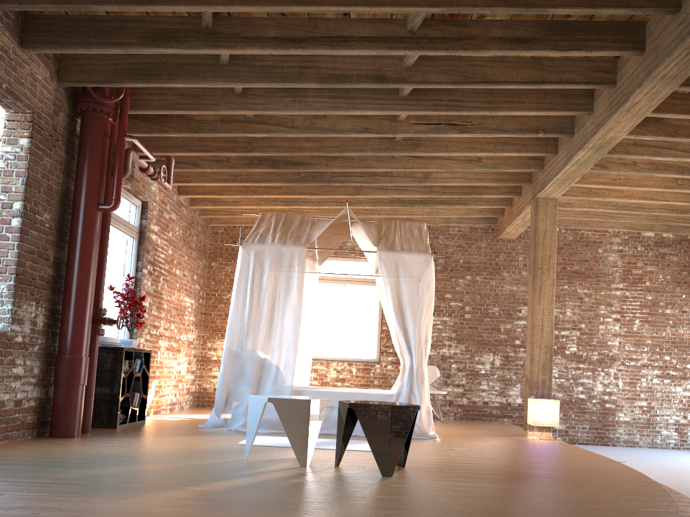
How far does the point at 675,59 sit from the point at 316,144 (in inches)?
156

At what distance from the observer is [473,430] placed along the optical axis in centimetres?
838

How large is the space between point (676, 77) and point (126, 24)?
14.2 feet

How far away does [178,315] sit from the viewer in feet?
31.1

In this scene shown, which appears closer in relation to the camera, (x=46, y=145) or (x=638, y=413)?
(x=46, y=145)

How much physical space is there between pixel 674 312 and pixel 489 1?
802 cm

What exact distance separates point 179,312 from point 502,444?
5205mm

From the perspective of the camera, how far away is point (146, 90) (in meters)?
6.45

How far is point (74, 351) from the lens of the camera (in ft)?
18.7

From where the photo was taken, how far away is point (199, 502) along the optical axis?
315cm

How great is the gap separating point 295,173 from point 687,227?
6.91 m

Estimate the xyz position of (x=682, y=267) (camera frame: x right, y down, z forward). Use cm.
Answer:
(583, 15, 1066)

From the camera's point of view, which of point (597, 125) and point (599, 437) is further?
point (599, 437)

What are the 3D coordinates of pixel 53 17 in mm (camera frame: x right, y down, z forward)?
(-2287, -1877, 5323)

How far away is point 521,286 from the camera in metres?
10.7

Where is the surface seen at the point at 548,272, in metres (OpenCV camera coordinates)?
(2.64, 0.17, 8.10)

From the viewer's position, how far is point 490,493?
3707mm

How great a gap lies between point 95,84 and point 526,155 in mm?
4970

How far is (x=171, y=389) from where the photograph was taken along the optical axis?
923cm

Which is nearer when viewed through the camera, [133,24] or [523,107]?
[133,24]

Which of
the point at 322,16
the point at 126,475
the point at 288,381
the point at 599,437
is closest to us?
the point at 126,475

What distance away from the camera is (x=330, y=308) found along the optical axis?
10854 millimetres

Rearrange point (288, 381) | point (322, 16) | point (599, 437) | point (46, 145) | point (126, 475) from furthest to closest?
point (599, 437)
point (288, 381)
point (46, 145)
point (322, 16)
point (126, 475)
